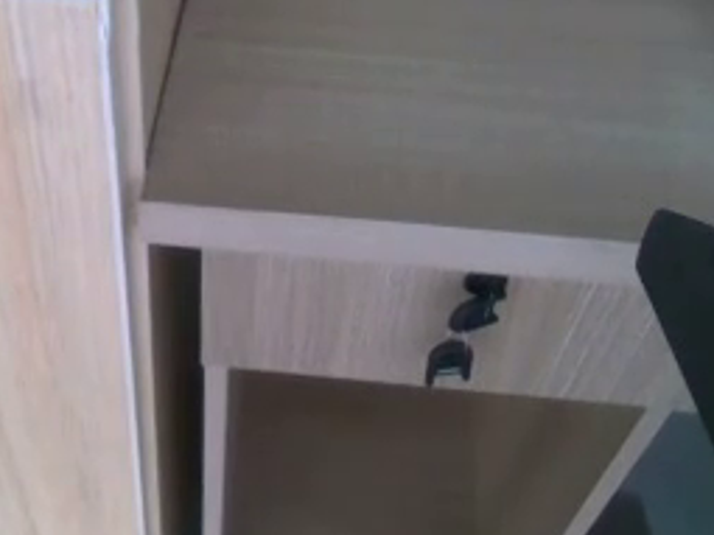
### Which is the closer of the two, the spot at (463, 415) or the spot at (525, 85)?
The spot at (525, 85), I think.

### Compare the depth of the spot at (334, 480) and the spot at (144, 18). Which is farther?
The spot at (334, 480) lies farther out.

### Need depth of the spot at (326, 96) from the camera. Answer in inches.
The spot at (326, 96) sits about 19.8in away.

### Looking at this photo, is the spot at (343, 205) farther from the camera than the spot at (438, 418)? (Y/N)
N

